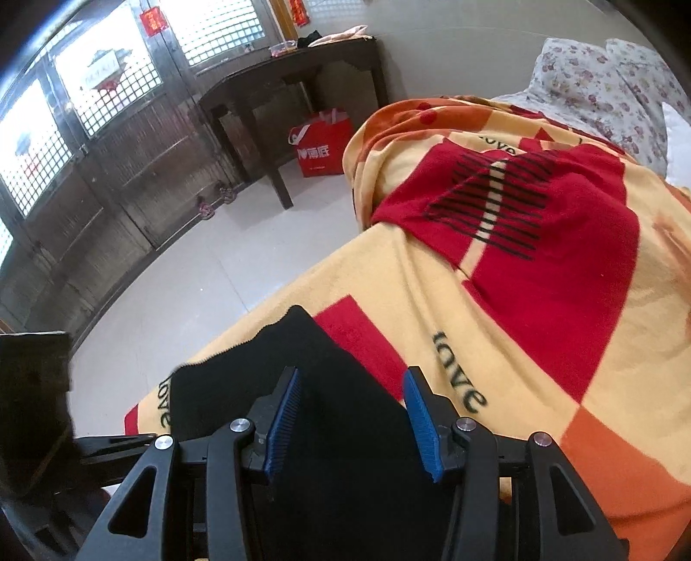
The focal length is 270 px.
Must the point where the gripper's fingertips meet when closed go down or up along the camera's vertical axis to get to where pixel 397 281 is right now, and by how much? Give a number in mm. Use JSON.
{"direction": "up", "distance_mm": 56}

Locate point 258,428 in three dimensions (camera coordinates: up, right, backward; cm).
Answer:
(-3.9, -2.8, -7.6)

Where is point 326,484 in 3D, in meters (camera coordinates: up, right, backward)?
(-0.082, -0.009, -0.104)

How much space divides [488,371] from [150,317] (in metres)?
1.602

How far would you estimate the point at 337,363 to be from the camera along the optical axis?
0.478 feet

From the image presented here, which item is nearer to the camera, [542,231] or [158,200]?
[542,231]

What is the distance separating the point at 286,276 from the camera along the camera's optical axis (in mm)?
1030

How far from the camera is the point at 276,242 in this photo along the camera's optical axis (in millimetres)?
1183

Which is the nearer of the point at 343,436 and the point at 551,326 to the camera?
the point at 343,436

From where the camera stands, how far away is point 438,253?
7.80 inches

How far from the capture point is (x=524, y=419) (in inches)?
4.41

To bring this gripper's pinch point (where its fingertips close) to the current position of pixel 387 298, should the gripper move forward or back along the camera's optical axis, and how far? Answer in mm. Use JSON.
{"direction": "forward", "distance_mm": 60}

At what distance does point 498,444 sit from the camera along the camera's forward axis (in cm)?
6.6

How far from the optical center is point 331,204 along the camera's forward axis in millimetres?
1240

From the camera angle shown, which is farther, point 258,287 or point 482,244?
point 258,287

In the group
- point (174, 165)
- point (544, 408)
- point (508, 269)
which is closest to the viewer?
point (544, 408)

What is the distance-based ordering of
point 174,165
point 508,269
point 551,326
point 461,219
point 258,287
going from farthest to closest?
point 174,165
point 258,287
point 461,219
point 508,269
point 551,326

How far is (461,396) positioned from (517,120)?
0.434m

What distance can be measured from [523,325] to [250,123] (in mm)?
1228

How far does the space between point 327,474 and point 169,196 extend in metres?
2.098

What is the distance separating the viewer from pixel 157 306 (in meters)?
1.238

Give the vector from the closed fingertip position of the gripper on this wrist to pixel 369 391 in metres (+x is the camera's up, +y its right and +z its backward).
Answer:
(-0.007, 0.011, -0.002)

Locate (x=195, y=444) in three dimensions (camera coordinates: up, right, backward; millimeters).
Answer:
(-44, -48, -67)

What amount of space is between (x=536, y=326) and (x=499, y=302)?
0.031m

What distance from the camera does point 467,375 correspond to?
0.456ft

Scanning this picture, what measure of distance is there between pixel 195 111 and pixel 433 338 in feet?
6.776

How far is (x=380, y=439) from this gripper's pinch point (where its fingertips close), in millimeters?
34
